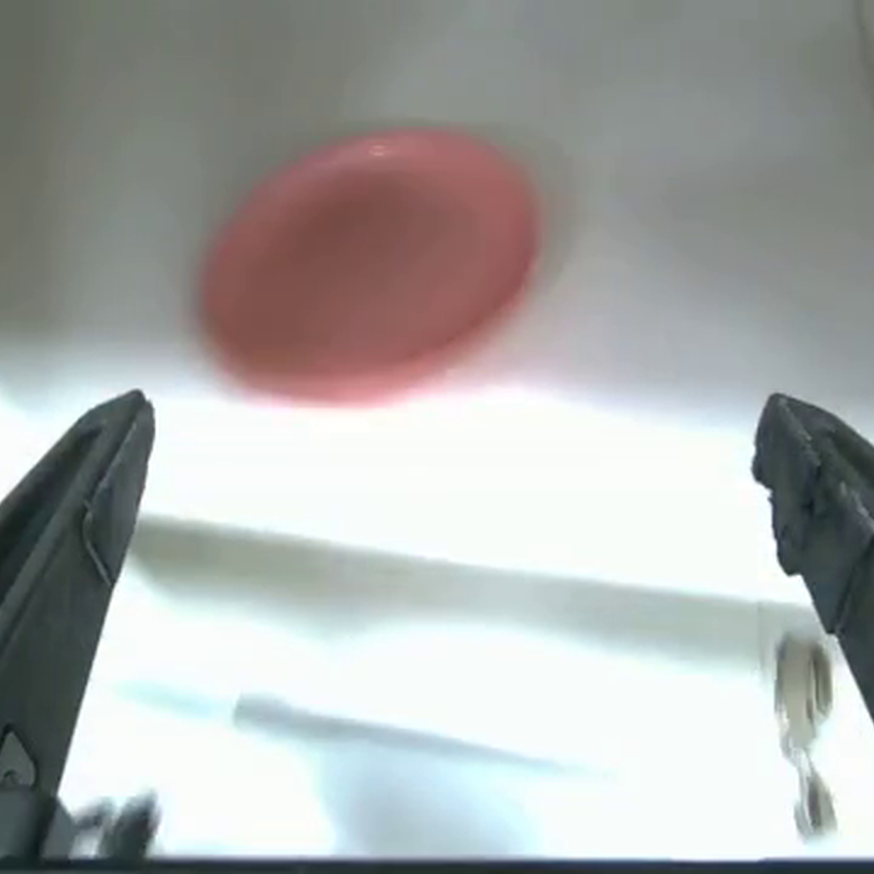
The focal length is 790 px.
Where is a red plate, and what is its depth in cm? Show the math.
Pixel: (372, 256)
Endpoints: (212, 344), (529, 185)
Span in the image = √((529 - 212)² + (344 - 185)²) = 355 px
Physical span ≈ 16.8 cm
Distance from the camera = focal length × physical span / span in the image = 790 × 16.8 / 355 = 37.4 cm
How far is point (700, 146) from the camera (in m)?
0.39
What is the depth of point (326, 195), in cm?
40.9
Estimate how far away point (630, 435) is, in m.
0.31
